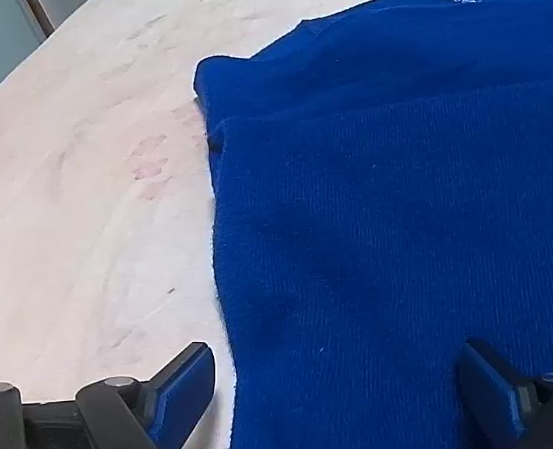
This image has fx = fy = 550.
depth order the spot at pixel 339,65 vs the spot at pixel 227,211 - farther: The spot at pixel 339,65
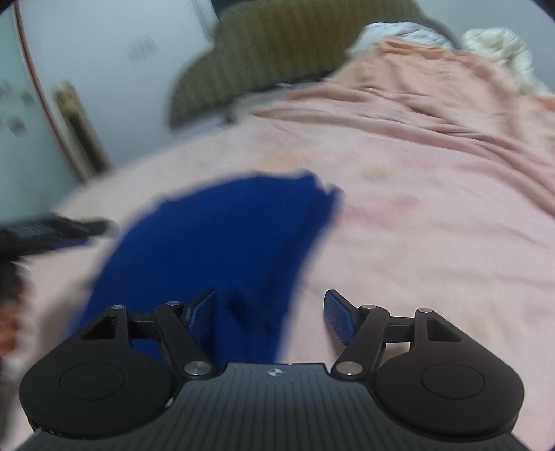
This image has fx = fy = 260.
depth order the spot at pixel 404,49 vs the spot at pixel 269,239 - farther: The spot at pixel 404,49
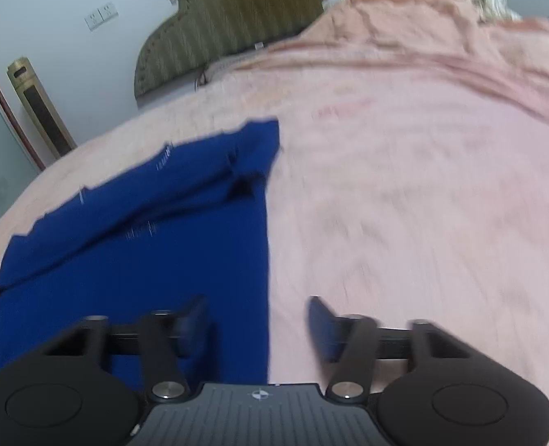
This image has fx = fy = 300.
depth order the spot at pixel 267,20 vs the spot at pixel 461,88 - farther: The spot at pixel 267,20
